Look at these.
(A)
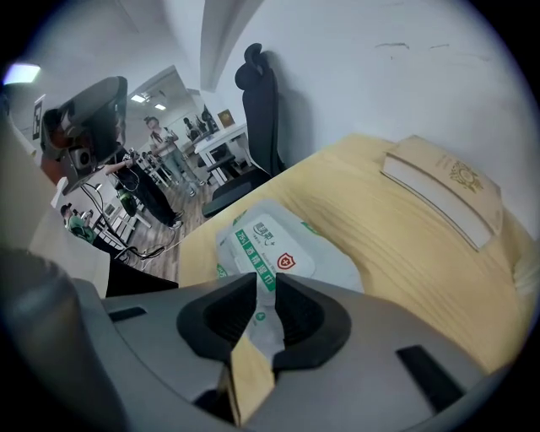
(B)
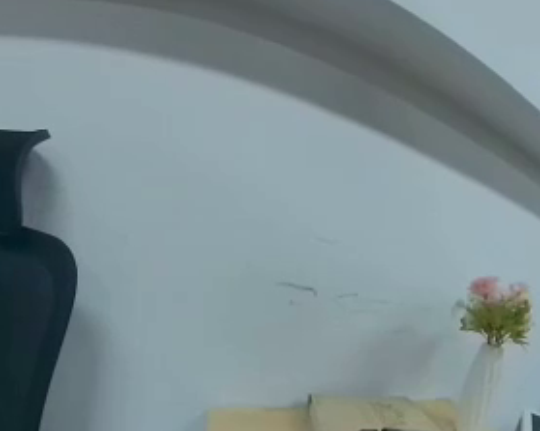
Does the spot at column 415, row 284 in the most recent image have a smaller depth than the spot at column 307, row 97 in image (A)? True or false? false
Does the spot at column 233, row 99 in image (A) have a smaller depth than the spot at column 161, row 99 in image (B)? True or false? false
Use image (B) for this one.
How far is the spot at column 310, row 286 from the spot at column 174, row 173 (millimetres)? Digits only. 317
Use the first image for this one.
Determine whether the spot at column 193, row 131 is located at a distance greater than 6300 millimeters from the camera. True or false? false
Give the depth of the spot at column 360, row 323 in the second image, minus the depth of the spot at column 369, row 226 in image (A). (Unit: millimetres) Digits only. 407
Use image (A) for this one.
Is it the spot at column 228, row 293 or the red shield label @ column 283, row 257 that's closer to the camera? spot at column 228, row 293
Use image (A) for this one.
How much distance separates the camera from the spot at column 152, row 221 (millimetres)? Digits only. 2544
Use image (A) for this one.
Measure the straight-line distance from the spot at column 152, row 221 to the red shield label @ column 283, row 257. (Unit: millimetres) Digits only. 3821
